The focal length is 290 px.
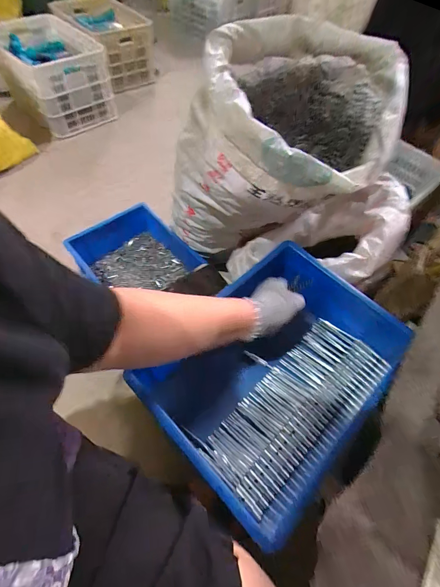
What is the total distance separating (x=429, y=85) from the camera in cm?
74.2

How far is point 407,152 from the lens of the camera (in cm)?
98.5

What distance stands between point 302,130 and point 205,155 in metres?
0.225

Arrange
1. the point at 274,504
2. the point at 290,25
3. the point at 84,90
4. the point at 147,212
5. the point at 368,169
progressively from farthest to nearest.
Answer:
1. the point at 84,90
2. the point at 147,212
3. the point at 290,25
4. the point at 368,169
5. the point at 274,504

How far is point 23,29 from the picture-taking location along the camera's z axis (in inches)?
52.93

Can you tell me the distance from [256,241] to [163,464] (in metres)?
0.588

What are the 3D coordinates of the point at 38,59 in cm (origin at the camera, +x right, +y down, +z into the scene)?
(-84.4, -108.8, 136.0)

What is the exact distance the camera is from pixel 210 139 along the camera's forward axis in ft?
1.780

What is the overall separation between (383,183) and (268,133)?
0.413m

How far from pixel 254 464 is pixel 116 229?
0.828 m

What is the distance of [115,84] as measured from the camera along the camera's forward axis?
1.469 metres

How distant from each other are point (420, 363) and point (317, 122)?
1.786 ft

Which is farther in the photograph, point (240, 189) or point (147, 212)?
point (147, 212)

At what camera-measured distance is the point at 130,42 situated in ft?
4.784

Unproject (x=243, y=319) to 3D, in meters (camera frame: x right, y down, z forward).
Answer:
(0.034, 0.038, 0.418)

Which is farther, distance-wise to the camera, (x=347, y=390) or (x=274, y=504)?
(x=347, y=390)

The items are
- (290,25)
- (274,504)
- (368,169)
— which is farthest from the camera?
(290,25)

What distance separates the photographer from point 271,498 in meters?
0.444

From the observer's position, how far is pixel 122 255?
1016 mm

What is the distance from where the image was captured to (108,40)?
4.292 ft

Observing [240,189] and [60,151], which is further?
[60,151]

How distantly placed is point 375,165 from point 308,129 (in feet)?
0.635

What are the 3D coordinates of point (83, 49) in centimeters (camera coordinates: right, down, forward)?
(-63.5, -113.9, 136.7)
